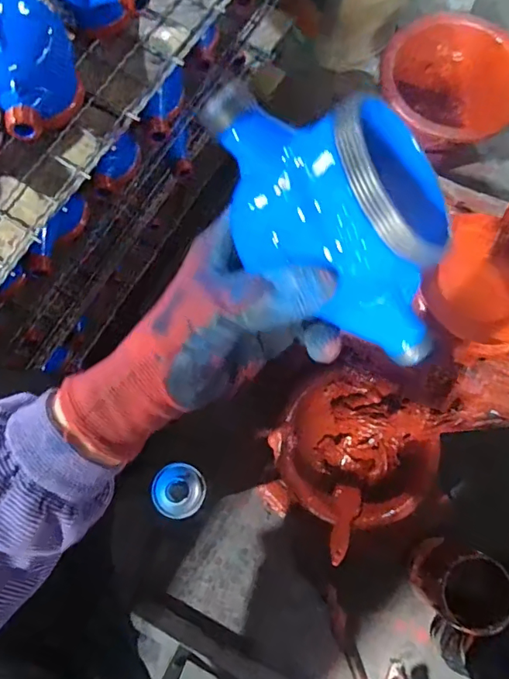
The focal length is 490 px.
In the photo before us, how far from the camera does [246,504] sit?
2.427 feet

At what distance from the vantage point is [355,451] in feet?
2.37

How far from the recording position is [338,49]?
2.878 ft

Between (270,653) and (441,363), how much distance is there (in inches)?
18.63

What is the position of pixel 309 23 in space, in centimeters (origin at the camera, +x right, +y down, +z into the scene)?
(9.3, -53.4, 83.3)

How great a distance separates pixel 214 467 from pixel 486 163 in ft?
2.32

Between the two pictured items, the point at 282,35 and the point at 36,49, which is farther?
the point at 282,35

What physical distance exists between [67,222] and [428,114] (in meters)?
0.76

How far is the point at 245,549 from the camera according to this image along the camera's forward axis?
2.405ft

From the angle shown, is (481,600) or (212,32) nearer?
(212,32)

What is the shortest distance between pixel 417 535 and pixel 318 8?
0.85m

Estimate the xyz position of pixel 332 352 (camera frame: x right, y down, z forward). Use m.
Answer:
(0.039, 0.006, 0.247)

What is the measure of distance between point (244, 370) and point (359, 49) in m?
0.86

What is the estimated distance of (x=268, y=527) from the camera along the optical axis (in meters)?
0.74

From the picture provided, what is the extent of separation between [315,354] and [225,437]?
0.55m

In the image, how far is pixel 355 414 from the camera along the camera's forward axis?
0.72 metres

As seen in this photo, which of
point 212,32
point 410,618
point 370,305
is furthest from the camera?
point 410,618

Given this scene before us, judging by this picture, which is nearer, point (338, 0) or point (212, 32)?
point (212, 32)

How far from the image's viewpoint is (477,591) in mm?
633

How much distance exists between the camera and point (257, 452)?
0.78m

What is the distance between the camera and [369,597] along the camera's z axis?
717 mm

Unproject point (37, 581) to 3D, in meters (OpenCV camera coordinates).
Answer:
(-0.132, 0.147, 0.301)

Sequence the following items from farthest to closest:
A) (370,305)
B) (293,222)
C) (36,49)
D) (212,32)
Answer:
1. (212,32)
2. (36,49)
3. (370,305)
4. (293,222)
